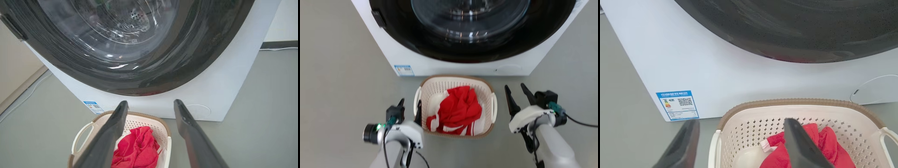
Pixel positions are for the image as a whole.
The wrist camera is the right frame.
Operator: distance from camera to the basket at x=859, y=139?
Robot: ~39.8cm
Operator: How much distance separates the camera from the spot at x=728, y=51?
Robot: ~35.1cm
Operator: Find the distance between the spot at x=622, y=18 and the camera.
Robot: ~29.1cm
